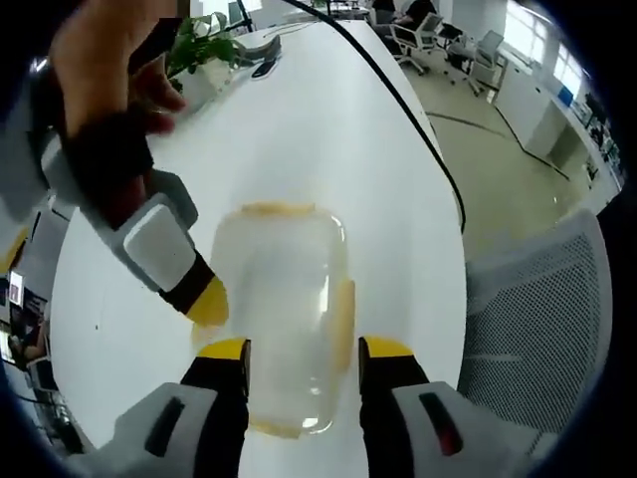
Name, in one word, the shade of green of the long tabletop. White
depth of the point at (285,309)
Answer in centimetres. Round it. 21 centimeters
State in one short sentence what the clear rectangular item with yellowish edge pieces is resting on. It is resting on the white table.
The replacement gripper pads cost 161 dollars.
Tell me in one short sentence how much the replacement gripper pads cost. The replacement gripper pads cost 161 dollars.
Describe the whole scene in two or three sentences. A wide-angle view shows a long white table in an office, with a clear rectangular plastic item with yellowish edge pieces lying on it. Gripper fingers with yellow tips reach in from the bottom, and a hand with another yellow-tipped device comes in from the left. A leafy green plant sits toward the far end of the table, and there are mesh chairs on the right and in the background.
